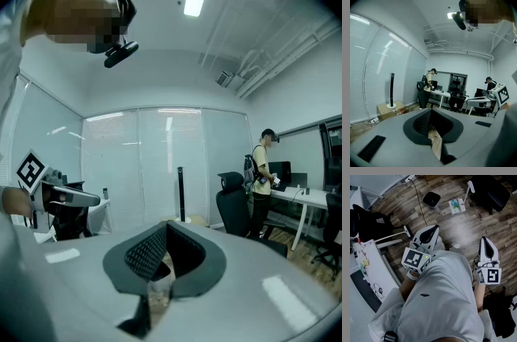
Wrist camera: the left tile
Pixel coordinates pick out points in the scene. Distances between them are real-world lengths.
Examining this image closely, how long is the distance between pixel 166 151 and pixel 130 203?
1084 millimetres

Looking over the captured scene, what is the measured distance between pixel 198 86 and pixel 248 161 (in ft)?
5.87

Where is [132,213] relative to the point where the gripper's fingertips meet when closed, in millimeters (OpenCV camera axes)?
(-656, 686, 1510)

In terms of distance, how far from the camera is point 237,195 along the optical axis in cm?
85.6

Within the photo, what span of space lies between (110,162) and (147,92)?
4.900 ft

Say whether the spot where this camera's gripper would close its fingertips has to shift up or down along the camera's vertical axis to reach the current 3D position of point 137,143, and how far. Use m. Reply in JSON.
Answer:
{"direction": "up", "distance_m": 0.525}

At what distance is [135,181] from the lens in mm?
1624

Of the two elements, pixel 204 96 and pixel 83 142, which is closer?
pixel 83 142

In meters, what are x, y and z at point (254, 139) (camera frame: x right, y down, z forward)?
(1.863, -0.696, 1.860)

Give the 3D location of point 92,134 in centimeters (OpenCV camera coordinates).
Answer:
(-146.7, -68.4, 152.8)

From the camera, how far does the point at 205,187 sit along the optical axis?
1749mm

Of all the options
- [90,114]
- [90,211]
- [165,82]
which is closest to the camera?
[90,211]

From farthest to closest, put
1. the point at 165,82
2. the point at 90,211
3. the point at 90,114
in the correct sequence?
the point at 165,82, the point at 90,114, the point at 90,211

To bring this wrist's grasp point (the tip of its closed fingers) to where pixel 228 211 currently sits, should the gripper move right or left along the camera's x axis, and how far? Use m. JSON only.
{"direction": "right", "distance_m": 0.479}

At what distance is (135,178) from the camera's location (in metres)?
1.62

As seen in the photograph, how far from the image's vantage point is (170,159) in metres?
1.69

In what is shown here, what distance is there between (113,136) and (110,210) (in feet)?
4.33

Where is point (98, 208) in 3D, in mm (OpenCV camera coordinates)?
(-1008, 518, 1177)

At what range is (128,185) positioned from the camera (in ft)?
5.28

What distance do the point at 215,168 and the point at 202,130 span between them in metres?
0.74

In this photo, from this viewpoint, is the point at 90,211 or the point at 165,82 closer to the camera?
the point at 90,211

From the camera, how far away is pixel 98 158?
154.8cm

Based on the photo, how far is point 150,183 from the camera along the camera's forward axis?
165.4 centimetres

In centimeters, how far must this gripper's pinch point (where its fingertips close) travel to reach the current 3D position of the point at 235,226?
92.6

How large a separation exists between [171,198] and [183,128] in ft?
4.08

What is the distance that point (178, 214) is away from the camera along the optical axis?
1705 millimetres

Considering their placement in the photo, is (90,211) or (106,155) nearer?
(90,211)
